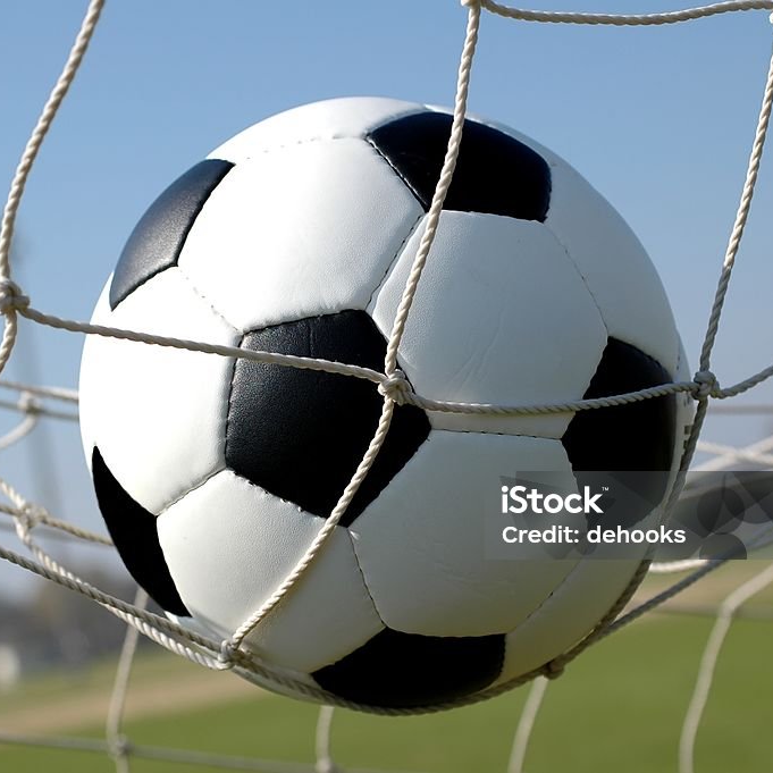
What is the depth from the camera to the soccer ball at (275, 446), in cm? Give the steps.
Edge pixels: (78, 400), (690, 404)
Physical span across the line of sight: about 20.4 cm
Apparent span = sqrt((690 - 78)^2 + (404 - 400)^2) = 612 px
Focal length: about 5070 px
Depth = focal length * physical span / apparent span = 5070 * 20.4 / 612 = 169.0 cm
